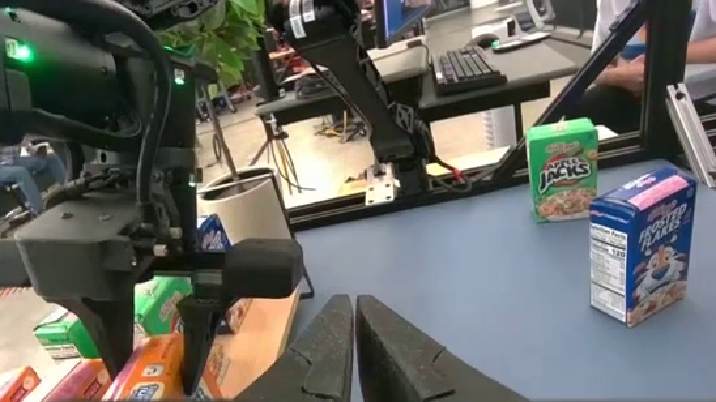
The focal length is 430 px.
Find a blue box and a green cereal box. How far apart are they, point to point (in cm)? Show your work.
Blue box: at (643, 213), depth ≈ 33.7 cm
Green cereal box: at (562, 142), depth ≈ 50.6 cm
Offset in the image plane ≈ 10.1 cm
Depth offset = 50.6 - 33.7 = 16.9 cm
Total distance = √(offset in the image plane² + depth offset²) = √(10.1² + 16.9²) = 19.7 cm
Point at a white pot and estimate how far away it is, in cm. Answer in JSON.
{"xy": [246, 201], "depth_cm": 59.1}
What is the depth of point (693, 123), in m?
0.549
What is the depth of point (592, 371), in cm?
35.9
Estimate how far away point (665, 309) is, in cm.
39.0
